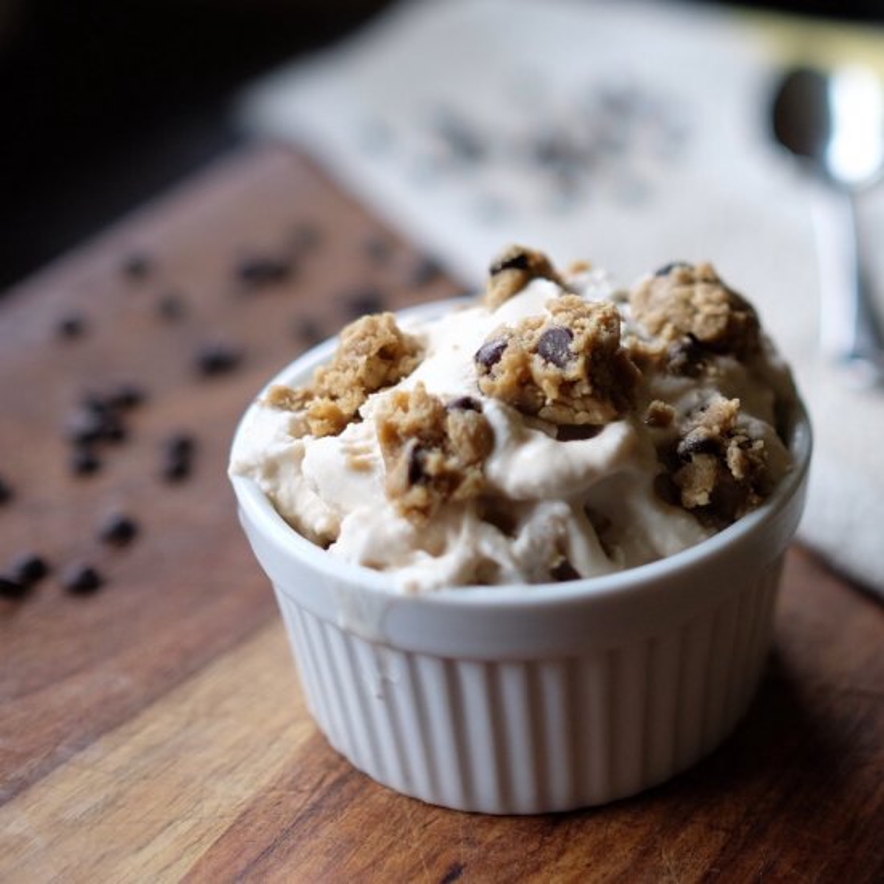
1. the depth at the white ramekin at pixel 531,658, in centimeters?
29.6
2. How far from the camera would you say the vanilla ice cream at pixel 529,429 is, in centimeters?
29.8
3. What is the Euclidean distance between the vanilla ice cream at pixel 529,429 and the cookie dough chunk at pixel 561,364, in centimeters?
1.2
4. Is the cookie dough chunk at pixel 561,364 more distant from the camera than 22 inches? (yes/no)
no
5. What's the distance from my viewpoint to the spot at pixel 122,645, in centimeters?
35.9
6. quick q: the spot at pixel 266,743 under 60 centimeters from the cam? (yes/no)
yes
